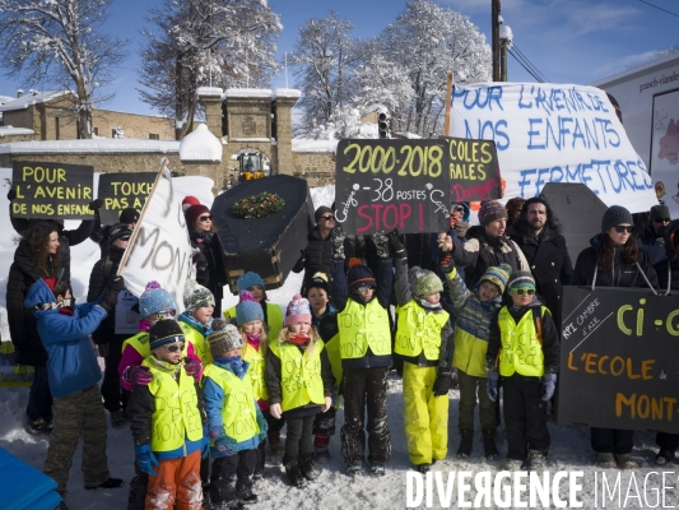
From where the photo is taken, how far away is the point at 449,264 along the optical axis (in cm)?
399

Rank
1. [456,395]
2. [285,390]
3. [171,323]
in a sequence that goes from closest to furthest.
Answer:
[171,323] < [285,390] < [456,395]

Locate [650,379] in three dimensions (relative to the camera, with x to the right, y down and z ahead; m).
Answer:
(2.22, 0.89, 3.65)

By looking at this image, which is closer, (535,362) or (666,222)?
(535,362)

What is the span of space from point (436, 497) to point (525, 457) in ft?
2.67

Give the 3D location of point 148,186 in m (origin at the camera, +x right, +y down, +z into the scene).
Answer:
(-2.16, -0.77, 5.93)

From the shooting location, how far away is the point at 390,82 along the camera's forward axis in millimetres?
34598

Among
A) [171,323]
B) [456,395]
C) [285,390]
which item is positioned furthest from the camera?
[456,395]

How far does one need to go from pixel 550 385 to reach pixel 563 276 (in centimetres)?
110

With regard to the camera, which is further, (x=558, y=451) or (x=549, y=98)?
(x=549, y=98)

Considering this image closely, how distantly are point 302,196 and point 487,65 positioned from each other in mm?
34621

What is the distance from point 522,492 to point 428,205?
2126 mm

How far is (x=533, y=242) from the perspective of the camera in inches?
171

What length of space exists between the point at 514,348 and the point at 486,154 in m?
1.78

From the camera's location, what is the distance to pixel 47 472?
3475 millimetres

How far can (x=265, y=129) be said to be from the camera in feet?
80.4

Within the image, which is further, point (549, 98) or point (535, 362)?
point (549, 98)

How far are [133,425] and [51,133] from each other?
40.1m

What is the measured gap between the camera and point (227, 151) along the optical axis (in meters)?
24.5

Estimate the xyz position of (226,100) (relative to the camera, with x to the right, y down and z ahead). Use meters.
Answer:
(-5.22, -7.15, 24.13)

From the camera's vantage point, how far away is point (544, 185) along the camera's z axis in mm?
5354

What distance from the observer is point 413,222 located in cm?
390

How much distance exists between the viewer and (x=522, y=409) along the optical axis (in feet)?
12.6
